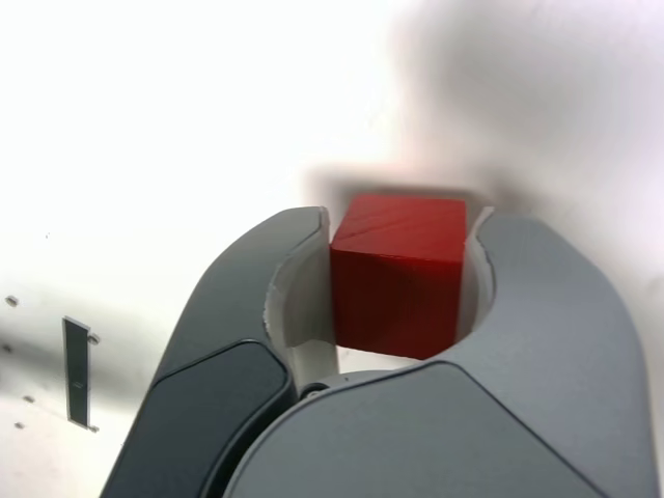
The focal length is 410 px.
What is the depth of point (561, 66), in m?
0.132
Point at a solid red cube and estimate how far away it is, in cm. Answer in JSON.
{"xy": [397, 244], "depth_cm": 11.9}
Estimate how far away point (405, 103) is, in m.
0.151
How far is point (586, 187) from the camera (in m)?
0.150
